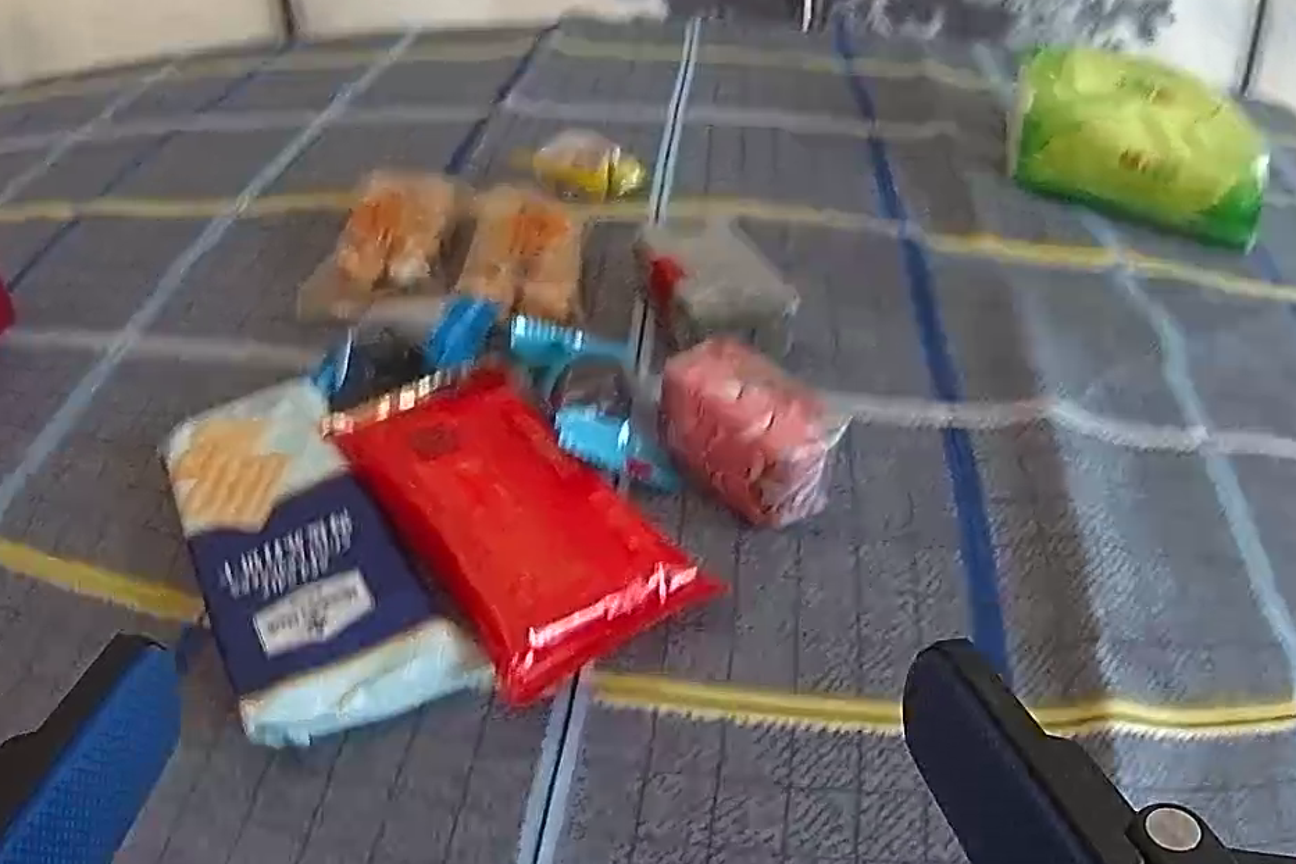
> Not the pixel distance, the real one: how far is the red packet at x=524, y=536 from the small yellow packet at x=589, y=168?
about 18.8 cm
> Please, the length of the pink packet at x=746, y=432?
about 5.6 cm
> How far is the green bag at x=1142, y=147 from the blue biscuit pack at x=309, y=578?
about 38.9 cm
